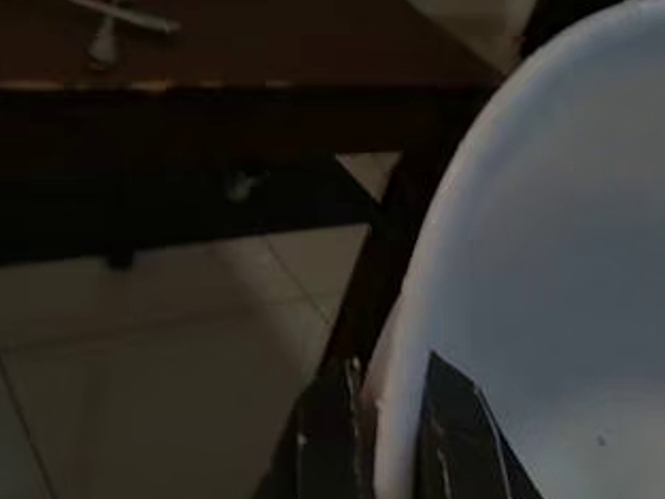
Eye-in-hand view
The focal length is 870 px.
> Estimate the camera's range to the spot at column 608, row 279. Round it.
13 cm.
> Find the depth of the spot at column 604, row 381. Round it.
14 cm.
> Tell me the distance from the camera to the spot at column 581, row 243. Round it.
13 cm.
